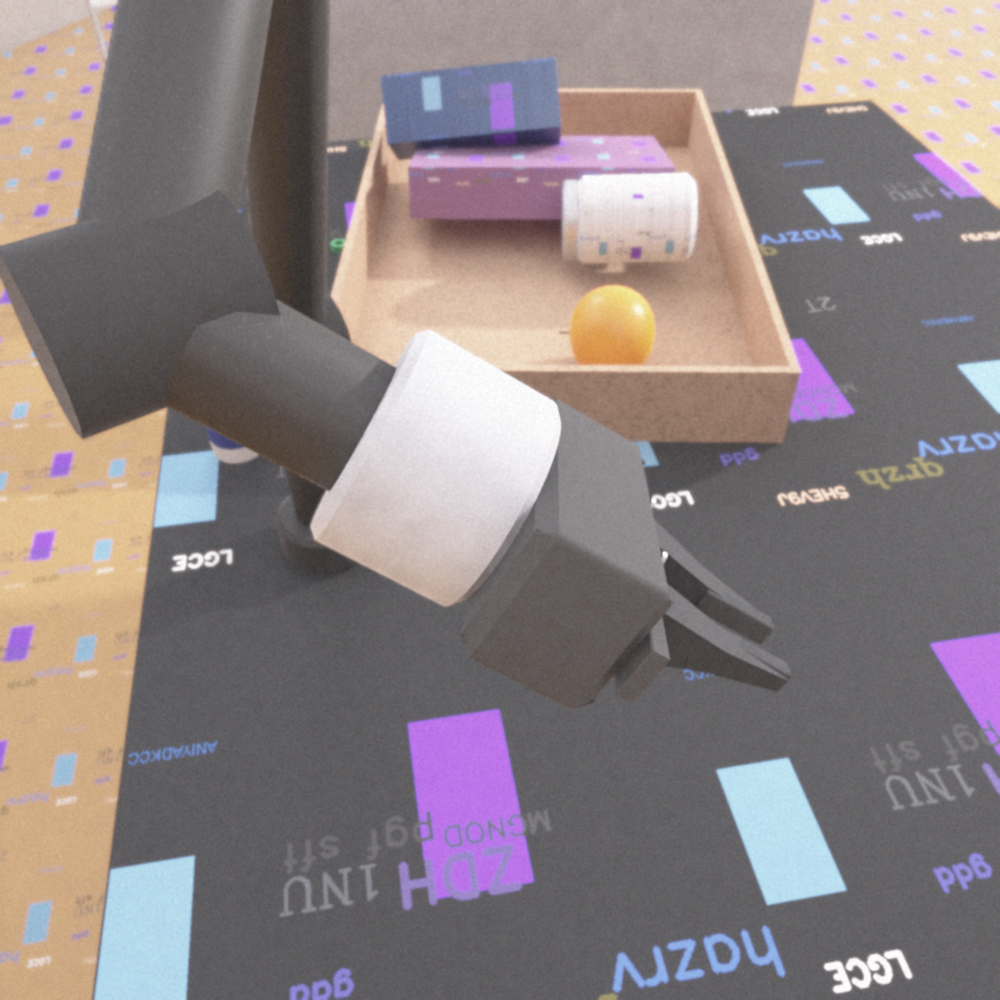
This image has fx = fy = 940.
| approx. length of the jar | 13.1 cm |
| the jar real width | 8.3 cm |
| the box seen at (472, 107) overall length | 19.1 cm |
| true distance the jar seen at (629, 218) to the box seen at (472, 107) | 24.0 cm |
